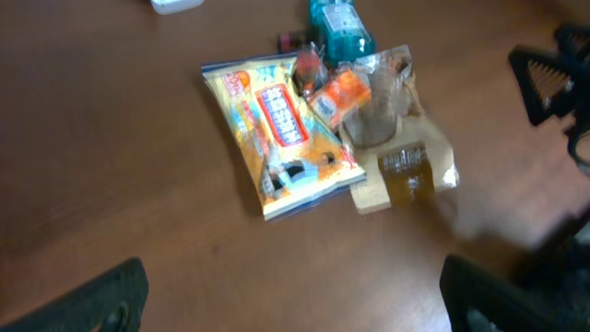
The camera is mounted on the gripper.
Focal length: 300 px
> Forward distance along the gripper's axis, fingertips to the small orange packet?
33.4cm
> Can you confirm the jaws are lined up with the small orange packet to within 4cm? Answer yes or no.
no
